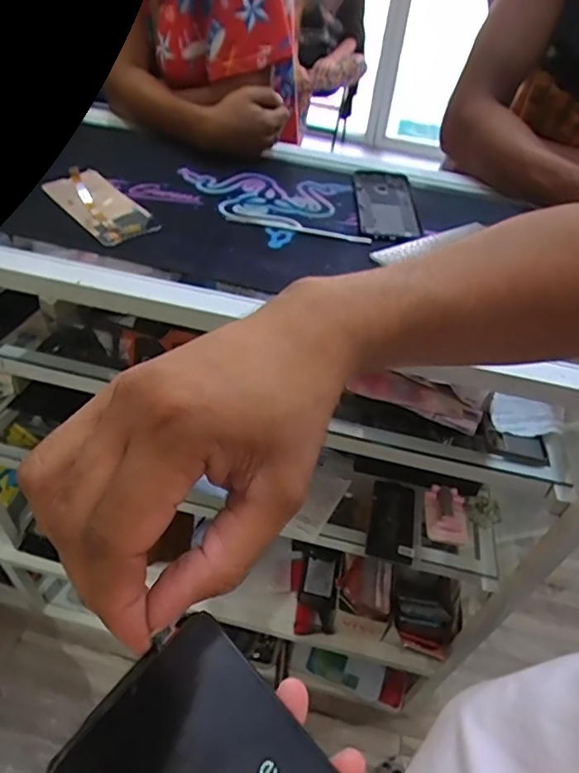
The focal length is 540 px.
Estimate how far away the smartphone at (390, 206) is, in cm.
67.5
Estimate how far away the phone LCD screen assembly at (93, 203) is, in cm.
60.6
